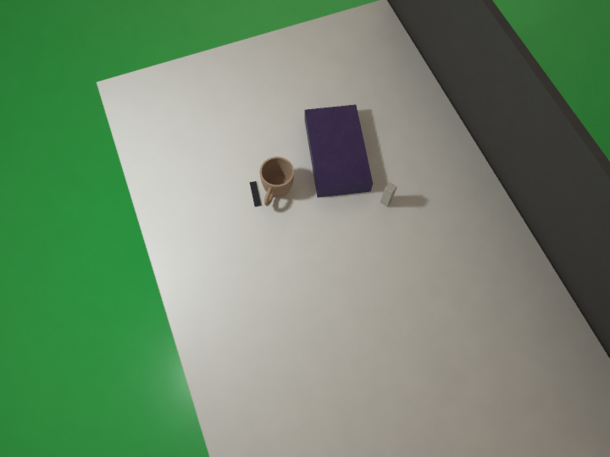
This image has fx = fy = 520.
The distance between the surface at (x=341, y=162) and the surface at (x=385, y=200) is 13.4cm.
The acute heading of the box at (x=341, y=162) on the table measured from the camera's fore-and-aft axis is 10°.
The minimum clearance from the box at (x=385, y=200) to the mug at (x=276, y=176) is 20.1cm.
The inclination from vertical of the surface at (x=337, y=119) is 90°.
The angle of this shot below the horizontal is 66°.
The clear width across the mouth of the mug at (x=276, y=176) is 6.7cm.
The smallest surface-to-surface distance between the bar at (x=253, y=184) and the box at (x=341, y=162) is 12.9cm.
